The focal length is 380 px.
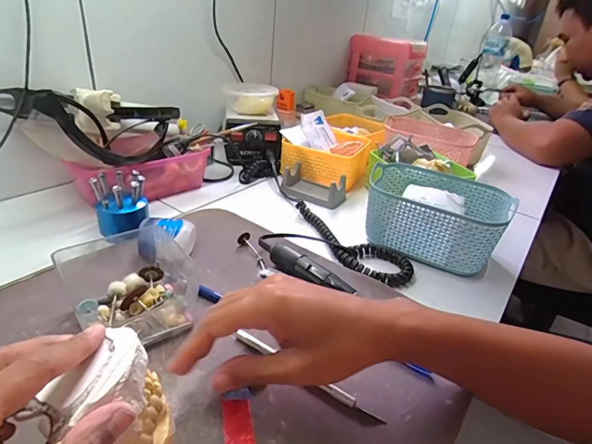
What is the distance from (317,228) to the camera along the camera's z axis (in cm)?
51.5

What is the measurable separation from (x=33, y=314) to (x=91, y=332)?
17.7cm

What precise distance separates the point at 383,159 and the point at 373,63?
62.6cm

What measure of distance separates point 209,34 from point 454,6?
1372mm

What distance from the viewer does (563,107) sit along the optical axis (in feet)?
4.35

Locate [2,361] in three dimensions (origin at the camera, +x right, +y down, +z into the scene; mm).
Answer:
(-145, 69, 187)

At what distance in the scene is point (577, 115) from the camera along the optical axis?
0.86 m

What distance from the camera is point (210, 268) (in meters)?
0.42

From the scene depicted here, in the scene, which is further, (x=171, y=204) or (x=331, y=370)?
(x=171, y=204)

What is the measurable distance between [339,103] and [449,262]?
554 millimetres

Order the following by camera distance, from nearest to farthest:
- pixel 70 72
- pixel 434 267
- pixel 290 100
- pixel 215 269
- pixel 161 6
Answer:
1. pixel 215 269
2. pixel 434 267
3. pixel 70 72
4. pixel 161 6
5. pixel 290 100

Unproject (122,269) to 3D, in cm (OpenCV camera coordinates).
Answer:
(-17.8, 4.9, 38.7)

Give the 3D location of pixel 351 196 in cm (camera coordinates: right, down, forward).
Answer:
(8.9, -4.0, 60.1)

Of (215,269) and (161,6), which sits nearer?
(215,269)

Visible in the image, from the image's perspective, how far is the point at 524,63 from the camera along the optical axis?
209.9 centimetres

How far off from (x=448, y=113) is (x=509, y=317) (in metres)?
0.98

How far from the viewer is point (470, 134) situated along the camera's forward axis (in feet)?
2.43

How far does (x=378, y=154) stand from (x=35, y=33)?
49.4 cm

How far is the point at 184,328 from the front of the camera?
33.3 cm

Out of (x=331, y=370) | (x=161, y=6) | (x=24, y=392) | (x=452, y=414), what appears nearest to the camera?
(x=24, y=392)

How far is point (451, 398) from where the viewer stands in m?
0.30

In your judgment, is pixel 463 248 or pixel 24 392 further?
pixel 463 248

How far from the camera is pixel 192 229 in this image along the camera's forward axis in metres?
0.44
